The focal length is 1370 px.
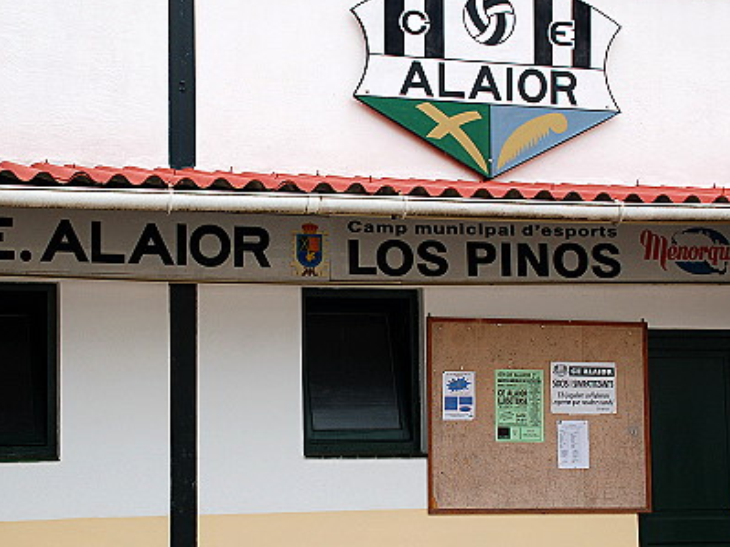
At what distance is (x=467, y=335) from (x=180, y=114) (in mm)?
2360

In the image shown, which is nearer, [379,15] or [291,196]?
[291,196]

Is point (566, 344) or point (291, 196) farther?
point (566, 344)

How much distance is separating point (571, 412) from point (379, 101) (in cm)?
243

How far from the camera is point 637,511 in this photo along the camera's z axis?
30.3 ft

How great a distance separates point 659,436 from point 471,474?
1519 millimetres

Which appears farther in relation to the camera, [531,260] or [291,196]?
[531,260]

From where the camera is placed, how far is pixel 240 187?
24.2ft

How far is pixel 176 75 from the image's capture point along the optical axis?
8.64 metres

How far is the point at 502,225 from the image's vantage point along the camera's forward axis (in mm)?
9056

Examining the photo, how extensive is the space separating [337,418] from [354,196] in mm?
1901

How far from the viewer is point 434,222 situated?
29.3 ft

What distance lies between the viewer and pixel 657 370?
31.6 ft

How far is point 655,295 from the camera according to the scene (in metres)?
9.47

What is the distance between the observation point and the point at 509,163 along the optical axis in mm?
9152

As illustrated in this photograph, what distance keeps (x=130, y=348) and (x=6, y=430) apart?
90 cm

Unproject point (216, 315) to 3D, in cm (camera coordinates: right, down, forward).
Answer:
(-93, 26, 857)

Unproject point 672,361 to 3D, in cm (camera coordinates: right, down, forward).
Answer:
(215, 62, 969)

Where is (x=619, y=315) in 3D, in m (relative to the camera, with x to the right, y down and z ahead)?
(1.73, 0.29, 9.39)

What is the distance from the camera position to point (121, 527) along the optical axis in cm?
819

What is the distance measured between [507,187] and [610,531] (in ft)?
8.62
